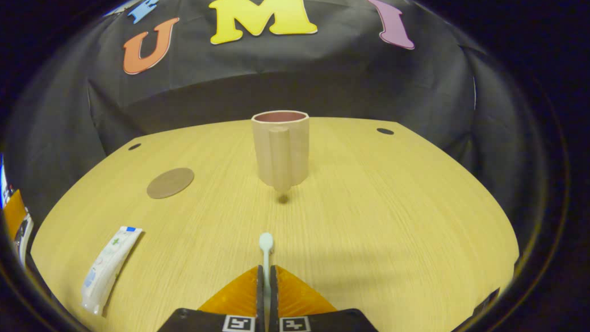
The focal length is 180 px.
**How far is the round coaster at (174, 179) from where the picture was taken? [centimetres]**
30.0 cm

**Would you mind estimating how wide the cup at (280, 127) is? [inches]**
2.8 in

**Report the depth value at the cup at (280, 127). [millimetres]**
197 mm

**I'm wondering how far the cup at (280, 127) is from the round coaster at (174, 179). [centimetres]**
22.3 cm

